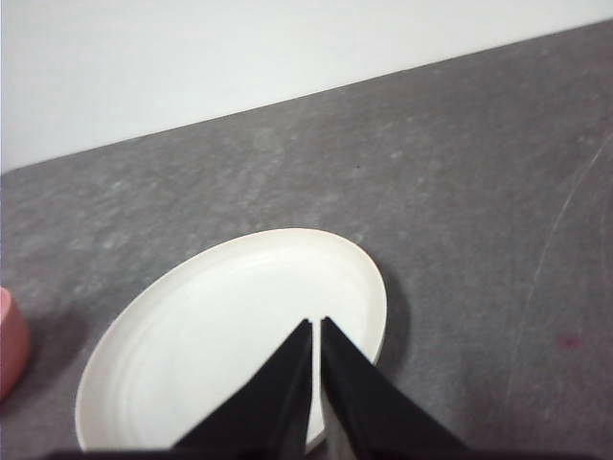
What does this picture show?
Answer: A white oval-looking dish sits on a dark gray surface, with part of a reddish object at the left edge and dark gripper fingers at the bottom.
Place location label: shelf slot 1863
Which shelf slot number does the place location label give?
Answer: The label gives shelf slot 1863.
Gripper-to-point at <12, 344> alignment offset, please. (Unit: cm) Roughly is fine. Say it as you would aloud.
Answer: left: twenty-two centimetres and down: twelve centimetres
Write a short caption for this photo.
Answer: White dish on a dark surface
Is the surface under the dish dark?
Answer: Yes, it is dark gray.
